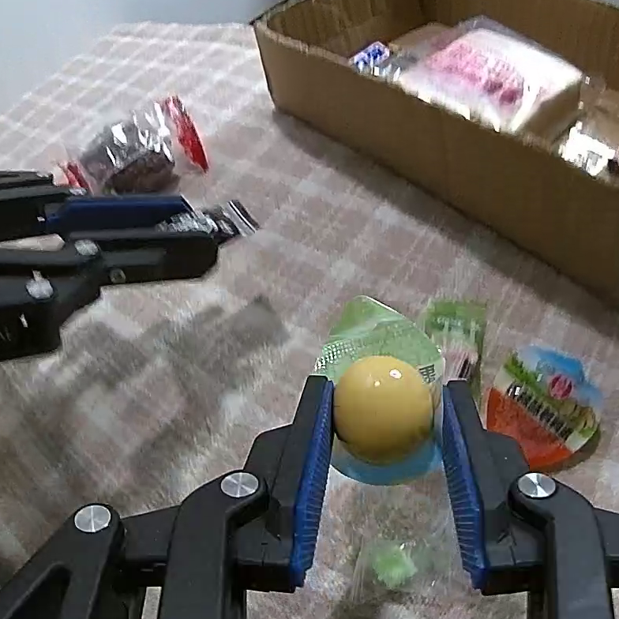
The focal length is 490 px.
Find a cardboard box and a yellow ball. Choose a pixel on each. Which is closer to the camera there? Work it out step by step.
Cardboard box: at (586, 224), depth ≈ 17.8 cm
Yellow ball: at (384, 410), depth ≈ 11.0 cm
Depths: 11.0 < 17.8
Closer: yellow ball
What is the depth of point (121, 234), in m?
0.14
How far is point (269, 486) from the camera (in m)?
0.08
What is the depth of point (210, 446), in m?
0.17
